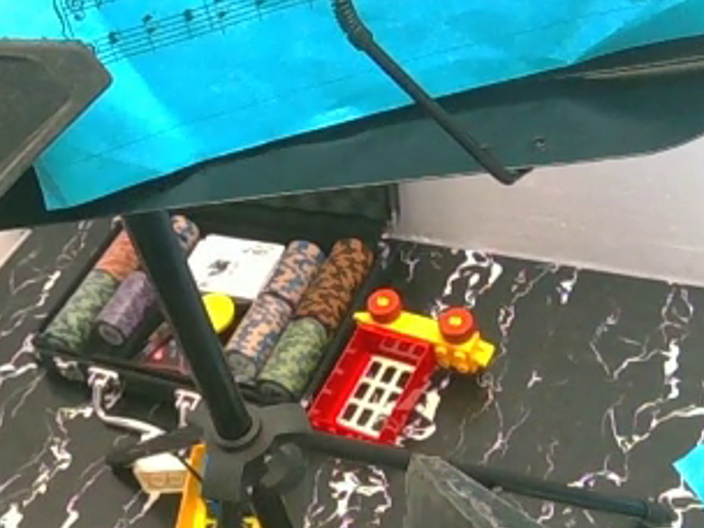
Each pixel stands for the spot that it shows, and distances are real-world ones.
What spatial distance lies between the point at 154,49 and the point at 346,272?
578 millimetres

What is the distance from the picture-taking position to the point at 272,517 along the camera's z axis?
1.643 feet

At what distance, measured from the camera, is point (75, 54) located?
22.0 cm

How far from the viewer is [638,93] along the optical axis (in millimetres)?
253

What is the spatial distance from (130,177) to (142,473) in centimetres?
50.7

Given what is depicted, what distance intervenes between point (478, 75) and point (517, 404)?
0.515 metres

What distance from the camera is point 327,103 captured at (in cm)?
25.8

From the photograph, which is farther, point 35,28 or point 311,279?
point 311,279

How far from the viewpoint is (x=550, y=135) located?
0.250m

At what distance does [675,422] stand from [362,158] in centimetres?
52.5

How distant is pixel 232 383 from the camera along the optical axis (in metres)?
0.431

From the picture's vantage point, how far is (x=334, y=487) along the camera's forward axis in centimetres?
70.6

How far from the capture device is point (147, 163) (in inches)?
10.20

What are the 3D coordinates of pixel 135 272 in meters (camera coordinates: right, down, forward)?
(-0.212, 0.007, 0.874)

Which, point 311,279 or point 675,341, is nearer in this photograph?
point 675,341

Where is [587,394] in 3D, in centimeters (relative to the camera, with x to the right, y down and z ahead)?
(17.9, 10.3, 73.4)

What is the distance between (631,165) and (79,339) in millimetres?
496

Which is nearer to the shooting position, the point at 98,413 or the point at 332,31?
the point at 332,31

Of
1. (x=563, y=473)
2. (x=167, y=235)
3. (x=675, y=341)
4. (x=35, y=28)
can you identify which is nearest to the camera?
(x=35, y=28)

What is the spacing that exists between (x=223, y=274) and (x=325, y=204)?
0.116 m

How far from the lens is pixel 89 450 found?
0.770 m

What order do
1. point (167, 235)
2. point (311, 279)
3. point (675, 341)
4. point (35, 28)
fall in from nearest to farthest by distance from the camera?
1. point (35, 28)
2. point (167, 235)
3. point (675, 341)
4. point (311, 279)

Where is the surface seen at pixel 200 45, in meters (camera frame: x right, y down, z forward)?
(-0.042, -0.059, 0.250)
